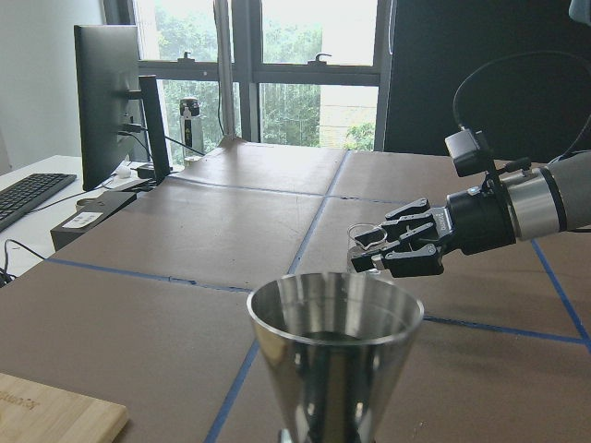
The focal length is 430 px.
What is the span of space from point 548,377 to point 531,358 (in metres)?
0.03

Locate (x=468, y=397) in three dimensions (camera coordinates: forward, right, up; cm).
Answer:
(45.1, 18.2, -18.3)

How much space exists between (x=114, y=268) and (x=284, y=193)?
0.42 metres

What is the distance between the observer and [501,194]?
448 mm

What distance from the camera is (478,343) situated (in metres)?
0.53

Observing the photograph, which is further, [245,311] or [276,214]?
[276,214]

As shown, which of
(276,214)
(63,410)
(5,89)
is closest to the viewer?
(63,410)

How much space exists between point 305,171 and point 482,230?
70.1cm

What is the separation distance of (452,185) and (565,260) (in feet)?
1.19

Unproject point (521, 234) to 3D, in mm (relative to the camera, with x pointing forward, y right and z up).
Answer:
(457, 240, -12)

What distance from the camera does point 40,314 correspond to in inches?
22.55

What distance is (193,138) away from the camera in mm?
1347

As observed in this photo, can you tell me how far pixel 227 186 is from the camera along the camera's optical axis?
3.348 feet

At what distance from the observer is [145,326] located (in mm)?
554

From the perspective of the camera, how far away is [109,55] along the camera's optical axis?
924 mm

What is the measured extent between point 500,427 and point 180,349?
35.5 centimetres

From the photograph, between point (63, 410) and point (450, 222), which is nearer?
point (63, 410)

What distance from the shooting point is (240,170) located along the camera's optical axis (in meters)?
1.13

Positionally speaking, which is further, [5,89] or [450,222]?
[5,89]

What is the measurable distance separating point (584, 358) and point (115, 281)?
63.4 cm

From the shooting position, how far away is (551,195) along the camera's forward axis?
43.1cm

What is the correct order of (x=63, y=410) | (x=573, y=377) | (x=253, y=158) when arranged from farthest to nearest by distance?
1. (x=253, y=158)
2. (x=573, y=377)
3. (x=63, y=410)

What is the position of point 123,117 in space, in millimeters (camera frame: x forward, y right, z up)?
(1052, -423, 261)
